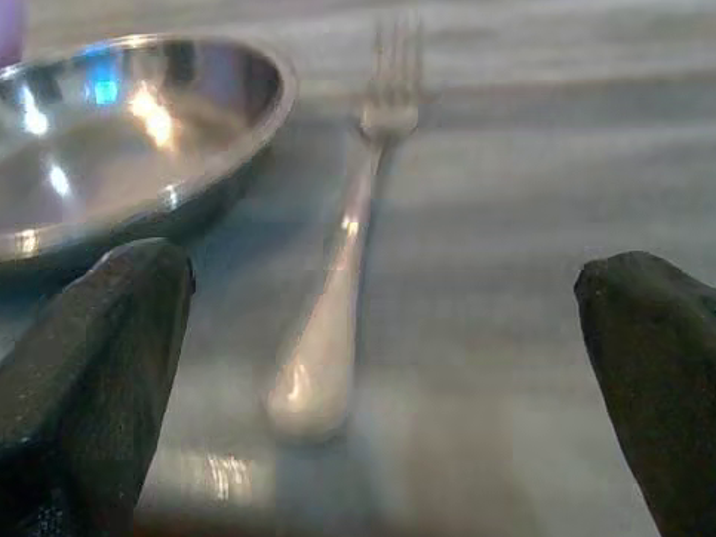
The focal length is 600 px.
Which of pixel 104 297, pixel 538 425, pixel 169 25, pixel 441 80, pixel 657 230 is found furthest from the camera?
pixel 169 25

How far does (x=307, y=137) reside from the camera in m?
0.238

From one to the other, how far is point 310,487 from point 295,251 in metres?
0.077

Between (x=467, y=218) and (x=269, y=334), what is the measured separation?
7.3 cm

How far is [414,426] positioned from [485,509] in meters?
0.023

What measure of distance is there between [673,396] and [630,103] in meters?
0.190

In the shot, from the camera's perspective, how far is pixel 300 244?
0.187 m

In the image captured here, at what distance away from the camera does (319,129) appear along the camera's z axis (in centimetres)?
24.2

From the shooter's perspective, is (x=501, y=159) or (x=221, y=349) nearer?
(x=221, y=349)

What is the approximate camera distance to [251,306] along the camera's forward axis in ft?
0.552

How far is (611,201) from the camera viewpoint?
0.627 ft

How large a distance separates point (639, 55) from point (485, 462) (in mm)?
219

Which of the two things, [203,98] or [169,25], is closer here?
[203,98]

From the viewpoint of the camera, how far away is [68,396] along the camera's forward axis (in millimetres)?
60

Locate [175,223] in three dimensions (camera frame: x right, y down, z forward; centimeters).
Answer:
(-5.3, -1.3, 17.3)

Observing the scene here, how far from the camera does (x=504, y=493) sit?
4.82 inches

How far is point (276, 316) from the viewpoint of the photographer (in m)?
0.164

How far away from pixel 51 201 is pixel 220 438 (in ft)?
0.432

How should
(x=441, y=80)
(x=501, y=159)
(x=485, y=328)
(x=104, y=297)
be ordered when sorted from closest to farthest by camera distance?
(x=104, y=297) < (x=485, y=328) < (x=501, y=159) < (x=441, y=80)

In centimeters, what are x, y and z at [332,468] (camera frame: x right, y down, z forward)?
(-0.5, 4.2, 13.0)

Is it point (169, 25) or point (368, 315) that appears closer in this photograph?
point (368, 315)

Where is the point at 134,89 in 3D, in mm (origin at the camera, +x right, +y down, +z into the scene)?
(-97, -77, 251)

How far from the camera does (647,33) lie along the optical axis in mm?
289
